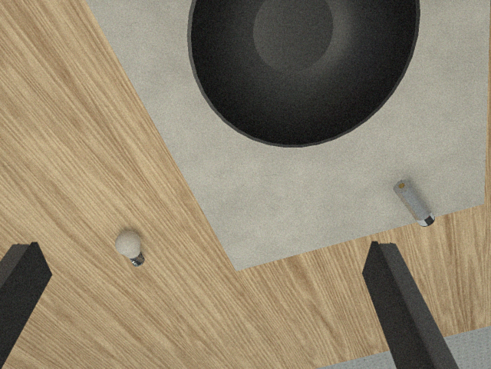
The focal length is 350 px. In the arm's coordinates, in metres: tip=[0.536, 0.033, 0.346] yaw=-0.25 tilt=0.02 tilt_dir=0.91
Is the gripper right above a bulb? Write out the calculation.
Bulb: at (130, 247)
Going straight down, the gripper lands at: (224, 57)
Gap right in the picture ≈ -0.123 m
Gap up in the picture ≈ -0.227 m
Picture right, in the arm's axes = (cos(yaw), sin(yaw)) = (cos(-0.25), sin(-0.25)) = (0.969, -0.247)
Picture up, in the arm's axes = (-sin(yaw), cos(yaw)) = (0.247, 0.969)
Move = gap right × picture right + gap up × picture up = -0.123 × (0.969, -0.247) + (-0.227) × (0.247, 0.969) = (-0.175, -0.190) m
Target = tip + move = (0.536, 0.033) + (-0.175, -0.190) = (0.361, -0.157) m
Distance to move = √((-0.175)² + (-0.190)²) = 0.258 m
Lined up (within 0.02 m)? 0.258 ≥ 0.02, so no
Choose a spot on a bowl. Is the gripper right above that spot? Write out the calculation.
Bowl: at (300, 63)
Going straight down, the gripper lands at: (224, 57)
Gap right in the picture ≈ 0.073 m
Gap up in the picture ≈ -0.009 m
Picture right, in the arm's axes = (cos(yaw), sin(yaw)) = (cos(-0.25), sin(-0.25)) = (0.969, -0.247)
Picture up, in the arm's axes = (-sin(yaw), cos(yaw)) = (0.247, 0.969)
Move = gap right × picture right + gap up × picture up = 0.073 × (0.969, -0.247) + (-0.009) × (0.247, 0.969) = (0.069, -0.027) m
Target = tip + move = (0.536, 0.033) + (0.069, -0.027) = (0.605, 0.006) m
Distance to move = √(0.069² + (-0.027)²) = 0.074 m
Lined up (within 0.02 m)? 0.074 ≥ 0.02, so no
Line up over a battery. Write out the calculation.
Battery: at (413, 202)
Going straight down, the gripper lands at: (224, 57)
Gap right in the picture ≈ 0.222 m
Gap up in the picture ≈ -0.166 m
Picture right, in the arm's axes = (cos(yaw), sin(yaw)) = (cos(-0.25), sin(-0.25)) = (0.969, -0.247)
Picture up, in the arm's axes = (-sin(yaw), cos(yaw)) = (0.247, 0.969)
Move = gap right × picture right + gap up × picture up = 0.222 × (0.969, -0.247) + (-0.166) × (0.247, 0.969) = (0.174, -0.216) m
Target = tip + move = (0.536, 0.033) + (0.174, -0.216) = (0.710, -0.183) m
Distance to move = √(0.174² + (-0.216)²) = 0.277 m
Lined up before the move (within 0.02 m)? 0.277 ≥ 0.02, so no
